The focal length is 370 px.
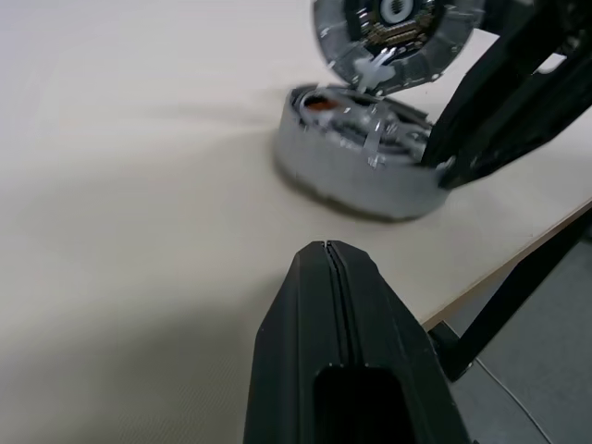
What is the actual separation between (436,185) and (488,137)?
2.8cm

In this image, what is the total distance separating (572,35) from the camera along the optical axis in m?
0.116

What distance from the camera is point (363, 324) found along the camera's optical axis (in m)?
0.062

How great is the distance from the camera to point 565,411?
83.0cm

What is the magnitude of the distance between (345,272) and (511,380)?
1010 millimetres

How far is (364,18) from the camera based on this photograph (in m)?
0.151

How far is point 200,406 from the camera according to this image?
0.271ft

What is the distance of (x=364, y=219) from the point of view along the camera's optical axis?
15.4 centimetres

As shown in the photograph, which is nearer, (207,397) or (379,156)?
(207,397)

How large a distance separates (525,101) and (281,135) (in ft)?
0.302

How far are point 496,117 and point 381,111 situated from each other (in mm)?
51

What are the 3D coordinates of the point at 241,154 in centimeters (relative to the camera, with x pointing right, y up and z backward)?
(-2.5, 3.4, -17.4)

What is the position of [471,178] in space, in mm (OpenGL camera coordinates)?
(68, 18, -137)

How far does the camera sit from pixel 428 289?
0.427 feet

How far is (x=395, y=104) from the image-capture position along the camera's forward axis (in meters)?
0.177

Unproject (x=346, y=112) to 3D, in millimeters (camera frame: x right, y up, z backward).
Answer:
(23, 49, -157)

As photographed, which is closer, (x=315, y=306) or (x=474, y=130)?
(x=315, y=306)

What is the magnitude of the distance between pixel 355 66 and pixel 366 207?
0.218 ft

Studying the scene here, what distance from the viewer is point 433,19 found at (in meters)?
0.149

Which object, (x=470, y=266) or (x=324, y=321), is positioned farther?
(x=470, y=266)

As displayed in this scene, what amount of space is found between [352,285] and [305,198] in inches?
3.60
